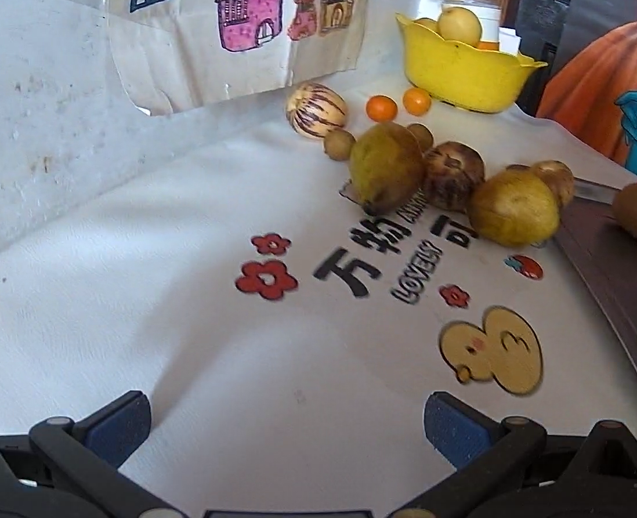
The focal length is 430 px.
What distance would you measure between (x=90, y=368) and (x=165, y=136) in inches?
7.47

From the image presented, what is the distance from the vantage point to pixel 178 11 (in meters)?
0.244

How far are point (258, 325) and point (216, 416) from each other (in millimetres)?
52

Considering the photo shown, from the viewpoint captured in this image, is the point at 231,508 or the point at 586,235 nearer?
the point at 231,508

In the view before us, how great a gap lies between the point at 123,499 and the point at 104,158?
245mm

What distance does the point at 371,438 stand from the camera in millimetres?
159

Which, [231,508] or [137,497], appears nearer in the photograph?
[137,497]

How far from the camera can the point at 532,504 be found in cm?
5.5

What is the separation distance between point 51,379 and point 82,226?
10.7 centimetres

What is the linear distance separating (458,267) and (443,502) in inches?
8.32

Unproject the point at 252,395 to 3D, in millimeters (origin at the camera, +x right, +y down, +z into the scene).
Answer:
(-26, 55, 166)

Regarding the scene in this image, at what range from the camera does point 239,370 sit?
0.174m

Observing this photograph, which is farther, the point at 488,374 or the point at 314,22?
the point at 314,22

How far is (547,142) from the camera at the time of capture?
0.531 metres

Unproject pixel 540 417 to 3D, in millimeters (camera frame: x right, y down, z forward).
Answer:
(109, 74, 178)

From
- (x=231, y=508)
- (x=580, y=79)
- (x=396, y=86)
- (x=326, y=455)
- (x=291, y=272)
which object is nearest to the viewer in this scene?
(x=231, y=508)

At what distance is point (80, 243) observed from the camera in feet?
0.702

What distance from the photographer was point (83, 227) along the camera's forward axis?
22.5 cm

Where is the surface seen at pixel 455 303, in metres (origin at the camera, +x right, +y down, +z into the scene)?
(0.077, 0.024, 0.233)

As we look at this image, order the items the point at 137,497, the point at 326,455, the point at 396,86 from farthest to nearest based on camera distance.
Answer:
the point at 396,86, the point at 326,455, the point at 137,497

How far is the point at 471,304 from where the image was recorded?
23.4 cm

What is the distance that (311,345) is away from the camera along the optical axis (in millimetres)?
192

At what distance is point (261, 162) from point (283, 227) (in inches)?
3.33
